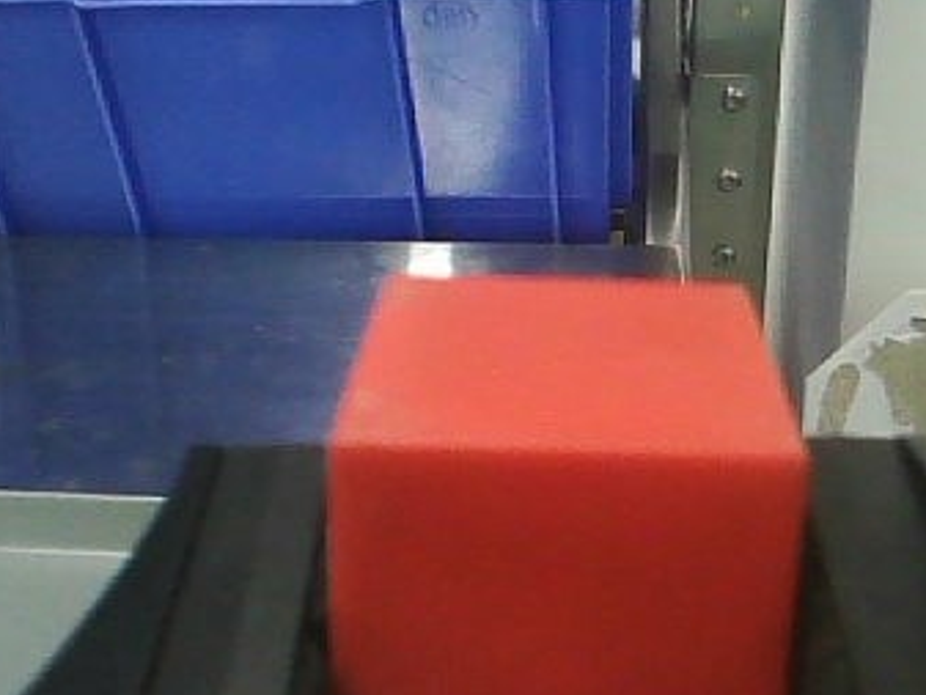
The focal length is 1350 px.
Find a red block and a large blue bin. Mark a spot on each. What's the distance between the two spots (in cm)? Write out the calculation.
Red block: at (567, 487), depth ≈ 8.9 cm
Large blue bin: at (402, 67), depth ≈ 57.4 cm
Offset across the image ≈ 9.2 cm
Depth offset = 57.4 - 8.9 = 48.5 cm
Straight-line distance = √(offset across the image² + depth offset²) = √(9.2² + 48.5²) = 49.4 cm
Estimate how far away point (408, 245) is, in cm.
61.5
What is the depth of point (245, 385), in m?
0.525
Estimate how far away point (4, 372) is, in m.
0.539
